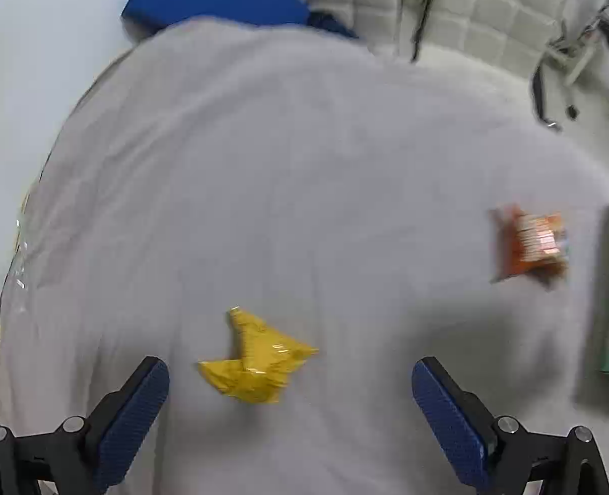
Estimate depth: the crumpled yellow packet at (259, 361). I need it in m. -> It's roughly 0.278 m from the lens.
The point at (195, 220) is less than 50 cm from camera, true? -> yes
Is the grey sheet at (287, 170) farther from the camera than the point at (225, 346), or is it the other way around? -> It would be the grey sheet at (287, 170).
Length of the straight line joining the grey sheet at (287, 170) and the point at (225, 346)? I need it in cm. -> ~21.1 cm
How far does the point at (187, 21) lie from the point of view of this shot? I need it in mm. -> Approximately 416 mm.
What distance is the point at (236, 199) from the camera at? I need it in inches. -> Somewhere near 13.7 in.
